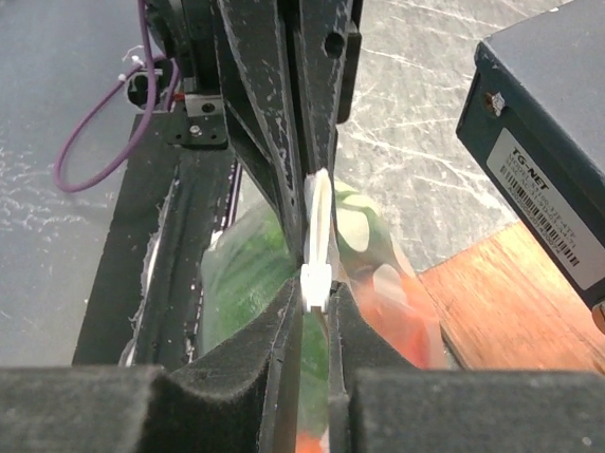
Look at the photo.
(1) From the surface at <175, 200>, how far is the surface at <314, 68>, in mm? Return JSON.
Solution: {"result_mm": 355}
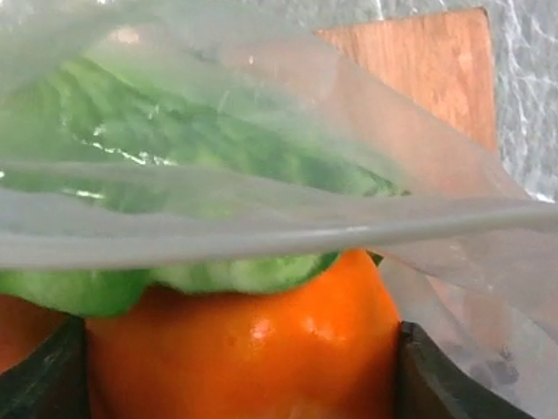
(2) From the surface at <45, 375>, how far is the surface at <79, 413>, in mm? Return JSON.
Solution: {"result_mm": 16}
